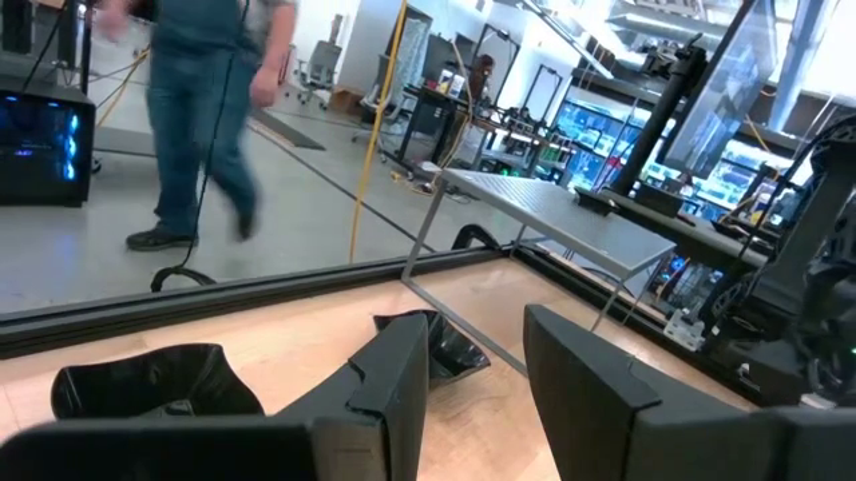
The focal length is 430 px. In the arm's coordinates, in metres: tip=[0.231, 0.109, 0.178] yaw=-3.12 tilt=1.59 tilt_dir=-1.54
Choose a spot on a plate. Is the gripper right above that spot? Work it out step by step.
Plate: at (153, 381)
Going straight down, the gripper lands: below the picture
Offset right in the picture ≈ -0.127 m
Offset up in the picture ≈ 0.121 m
Picture right, in the arm's axes = (cos(yaw), sin(yaw)) = (cos(-3.12), sin(-3.12)) = (-1.000, -0.022)
Picture up, in the arm's axes = (-sin(yaw), cos(yaw)) = (0.022, -1.000)
Move = offset right * picture right + offset up * picture up = -0.127 * (-1.000, -0.022) + 0.121 * (0.022, -1.000) = (0.130, -0.118) m
Goal = tip + move = (0.231, 0.109) + (0.130, -0.118) = (0.361, -0.009) m
Distance to move = sqrt(0.130^2 + (-0.118)^2) = 0.176 m
Lined up (within 0.02 m)? 0.176 >= 0.02, so no
